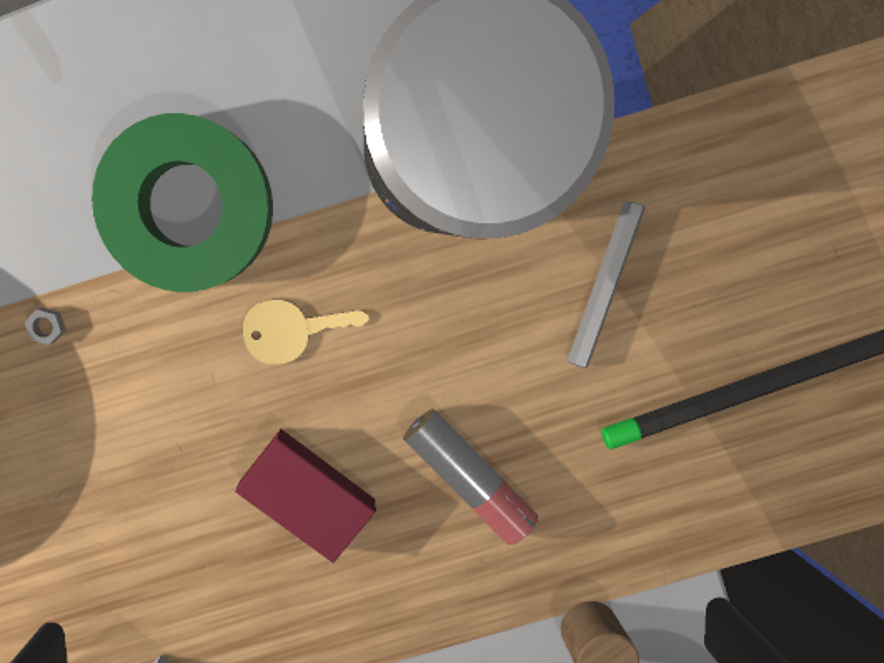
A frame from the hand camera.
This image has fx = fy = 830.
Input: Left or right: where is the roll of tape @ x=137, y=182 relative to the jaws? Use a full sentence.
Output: Measured against the claw, the roll of tape @ x=137, y=182 lies left.
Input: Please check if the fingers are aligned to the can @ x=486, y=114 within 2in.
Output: no
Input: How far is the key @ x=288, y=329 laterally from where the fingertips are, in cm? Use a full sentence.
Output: The sideways correction needed to align the end effector with the key @ x=288, y=329 is 3.7cm to the left.
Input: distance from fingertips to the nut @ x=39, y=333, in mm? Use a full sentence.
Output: Measured at the fingertips, my distance to the nut @ x=39, y=333 is 264mm.
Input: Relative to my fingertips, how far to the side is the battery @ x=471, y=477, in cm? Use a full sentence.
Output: Measured left/right from the fingertips, the battery @ x=471, y=477 sits 3.8cm to the right.
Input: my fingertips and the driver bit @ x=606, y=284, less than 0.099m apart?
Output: no
